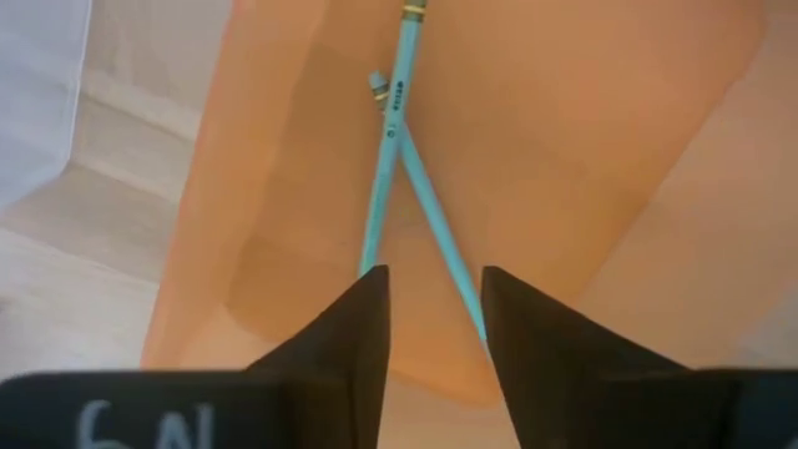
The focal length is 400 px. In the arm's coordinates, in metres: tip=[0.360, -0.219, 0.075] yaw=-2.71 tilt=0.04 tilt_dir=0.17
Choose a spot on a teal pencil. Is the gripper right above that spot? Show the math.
Teal pencil: pixel (405, 50)
Going straight down, the gripper lands at: (427, 204)
Offset right in the picture ≈ -0.010 m
Offset up in the picture ≈ 0.064 m
Picture right, in the arm's axes = (cos(yaw), sin(yaw)) = (cos(-2.71), sin(-2.71)) = (-0.908, -0.418)
Picture up, in the arm's axes = (-sin(yaw), cos(yaw)) = (0.418, -0.908)
Move = offset right × picture right + offset up × picture up = -0.010 × (-0.908, -0.418) + 0.064 × (0.418, -0.908) = (0.036, -0.054) m
Goal = tip + move = (0.360, -0.219) + (0.036, -0.054) = (0.396, -0.273) m
Length of the move = √(0.036² + (-0.054)²) = 0.065 m
Lined up (within 0.02 m)? 0.065 ≥ 0.02, so no
